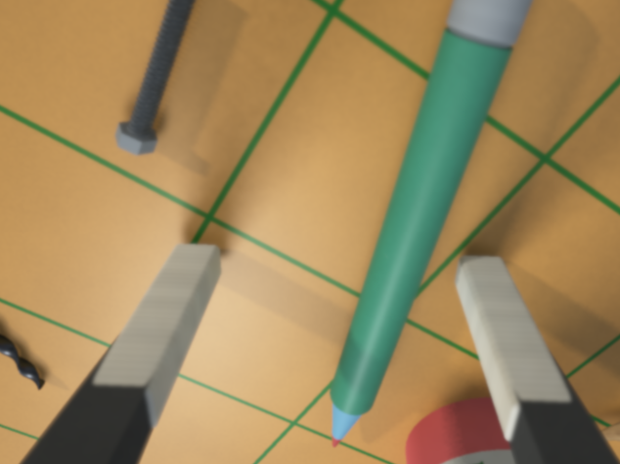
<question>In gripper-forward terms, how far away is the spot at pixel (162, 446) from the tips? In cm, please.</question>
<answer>roughly 0.8cm</answer>
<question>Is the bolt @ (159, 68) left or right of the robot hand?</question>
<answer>left</answer>
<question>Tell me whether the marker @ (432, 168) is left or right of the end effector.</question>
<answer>right</answer>
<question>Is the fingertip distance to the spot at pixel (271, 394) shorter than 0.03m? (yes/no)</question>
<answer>no</answer>
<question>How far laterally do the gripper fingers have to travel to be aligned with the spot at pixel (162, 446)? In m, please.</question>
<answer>0.052m to the left</answer>
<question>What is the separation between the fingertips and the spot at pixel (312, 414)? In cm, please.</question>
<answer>roughly 5.3cm</answer>
